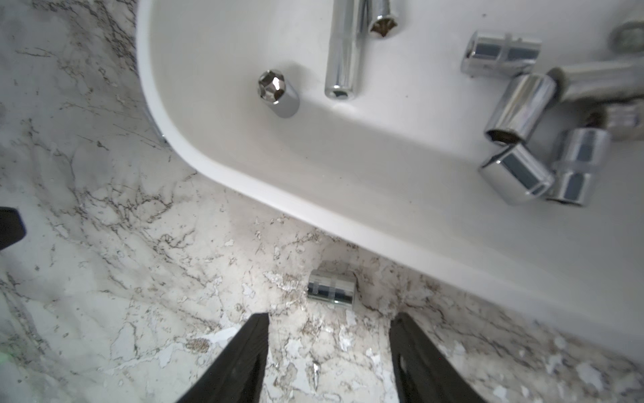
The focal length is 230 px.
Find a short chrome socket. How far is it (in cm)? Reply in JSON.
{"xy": [330, 288], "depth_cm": 11.6}
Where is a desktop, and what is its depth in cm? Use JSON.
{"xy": [105, 278], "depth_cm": 16.5}
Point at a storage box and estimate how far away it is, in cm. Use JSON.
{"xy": [243, 190], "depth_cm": 6.9}
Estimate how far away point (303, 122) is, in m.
0.13
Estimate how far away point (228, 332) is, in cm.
14.5
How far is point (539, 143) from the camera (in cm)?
10.8
